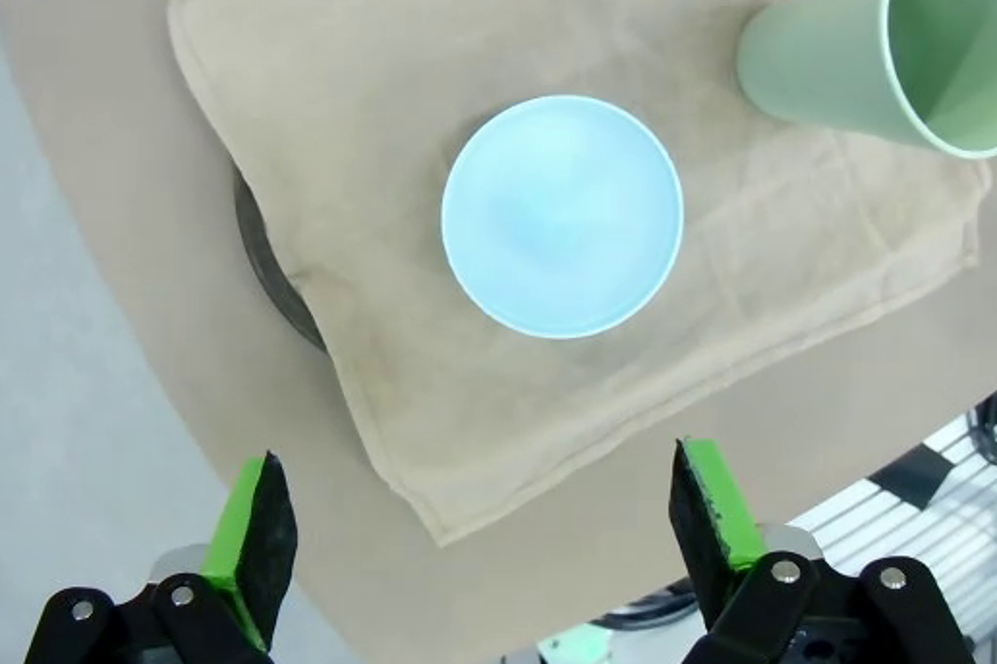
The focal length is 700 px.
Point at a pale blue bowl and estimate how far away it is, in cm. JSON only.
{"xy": [561, 217], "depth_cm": 36.9}
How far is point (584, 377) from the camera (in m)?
0.40
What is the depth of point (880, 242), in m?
0.39
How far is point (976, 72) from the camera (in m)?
0.26
